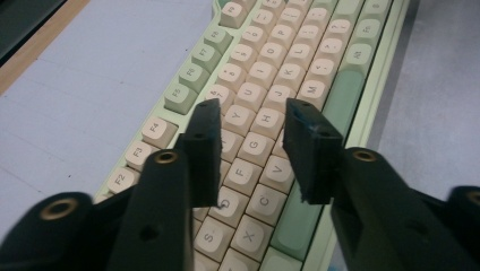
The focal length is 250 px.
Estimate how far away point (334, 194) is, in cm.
8.5
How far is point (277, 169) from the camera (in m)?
0.136
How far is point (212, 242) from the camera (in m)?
0.126
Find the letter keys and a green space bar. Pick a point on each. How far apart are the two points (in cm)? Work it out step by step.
Letter keys: pixel (253, 140), depth ~ 14.7 cm
Green space bar: pixel (341, 95), depth ~ 14.9 cm
Offset in the image plane ~ 6.1 cm
Depth offset = 14.9 - 14.7 = 0.2 cm
Straight-line distance = sqrt(offset in the image plane**2 + depth offset**2) = sqrt(6.1**2 + 0.2**2) = 6.1 cm
